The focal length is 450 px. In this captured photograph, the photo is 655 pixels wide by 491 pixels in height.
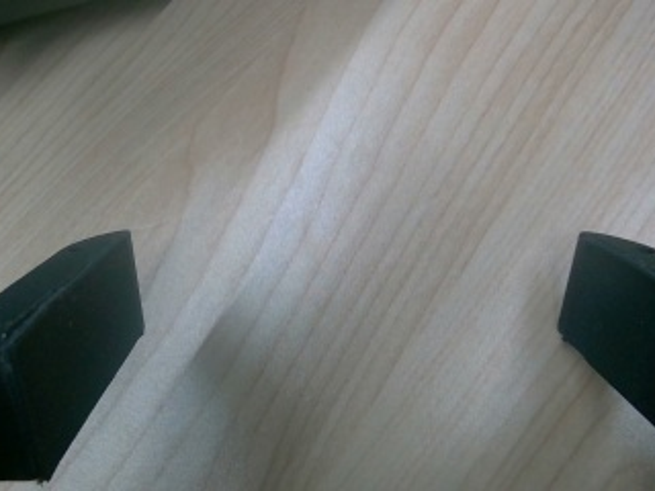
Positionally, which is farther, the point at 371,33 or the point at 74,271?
the point at 371,33

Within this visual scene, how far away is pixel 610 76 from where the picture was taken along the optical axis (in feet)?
0.529

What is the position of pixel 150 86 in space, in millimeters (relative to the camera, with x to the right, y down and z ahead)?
(-73, -66, 181)

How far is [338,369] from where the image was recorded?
0.145 metres

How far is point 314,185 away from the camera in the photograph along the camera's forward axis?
0.533 ft

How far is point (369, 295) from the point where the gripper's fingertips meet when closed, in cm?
4.2

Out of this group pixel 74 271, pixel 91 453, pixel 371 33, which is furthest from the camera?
pixel 371 33

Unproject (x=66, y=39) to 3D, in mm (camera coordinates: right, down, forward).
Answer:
(-116, -91, 192)

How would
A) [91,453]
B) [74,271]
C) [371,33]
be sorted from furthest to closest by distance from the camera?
[371,33] → [91,453] → [74,271]

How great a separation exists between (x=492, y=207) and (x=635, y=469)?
0.087m

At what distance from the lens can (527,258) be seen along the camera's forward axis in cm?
14.8

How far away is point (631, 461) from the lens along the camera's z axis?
0.130m

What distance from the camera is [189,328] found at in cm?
15.3

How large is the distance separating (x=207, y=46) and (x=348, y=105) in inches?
2.63

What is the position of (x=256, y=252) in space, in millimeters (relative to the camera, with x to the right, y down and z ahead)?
(-25, 3, 158)

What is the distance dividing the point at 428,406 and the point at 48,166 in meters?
0.171

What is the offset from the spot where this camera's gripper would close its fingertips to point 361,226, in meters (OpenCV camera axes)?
(0.005, -0.009, 0.045)

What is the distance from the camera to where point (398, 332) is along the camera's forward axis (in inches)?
5.75

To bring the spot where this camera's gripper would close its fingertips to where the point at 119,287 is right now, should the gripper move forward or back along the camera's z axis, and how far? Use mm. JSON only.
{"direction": "back", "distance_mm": 26}

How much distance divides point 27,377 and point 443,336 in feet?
0.381

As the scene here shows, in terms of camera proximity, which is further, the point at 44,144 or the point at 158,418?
the point at 44,144

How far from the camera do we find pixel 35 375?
0.061 metres

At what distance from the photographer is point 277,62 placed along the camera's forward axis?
7.00 inches

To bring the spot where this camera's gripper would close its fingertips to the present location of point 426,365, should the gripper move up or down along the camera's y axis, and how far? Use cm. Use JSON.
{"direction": "down", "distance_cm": 3.6}

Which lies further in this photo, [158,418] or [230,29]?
[230,29]

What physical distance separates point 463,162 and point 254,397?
0.355ft

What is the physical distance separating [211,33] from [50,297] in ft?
0.506
